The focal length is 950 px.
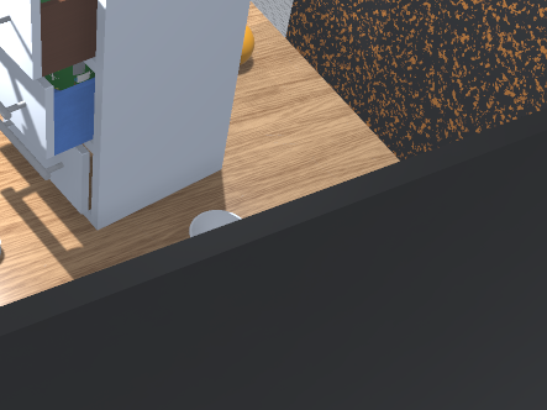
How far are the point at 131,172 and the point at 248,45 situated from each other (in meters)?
0.398

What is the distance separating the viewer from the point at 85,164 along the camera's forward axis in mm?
1270

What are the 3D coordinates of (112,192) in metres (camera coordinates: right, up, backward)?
(-0.222, 0.018, -1.309)

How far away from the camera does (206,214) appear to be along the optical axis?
1368 mm

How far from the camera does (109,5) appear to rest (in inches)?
42.15

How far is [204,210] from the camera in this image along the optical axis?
1403mm

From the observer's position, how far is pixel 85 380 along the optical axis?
0.637m

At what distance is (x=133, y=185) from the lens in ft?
4.378

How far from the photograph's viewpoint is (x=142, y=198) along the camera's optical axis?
4.493 ft

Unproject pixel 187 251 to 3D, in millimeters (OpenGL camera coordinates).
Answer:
(-56, -30, -614)

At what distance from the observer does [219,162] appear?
1450mm

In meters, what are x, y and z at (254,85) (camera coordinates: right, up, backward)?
(-0.032, 0.202, -1.617)

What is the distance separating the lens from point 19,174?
139.2cm
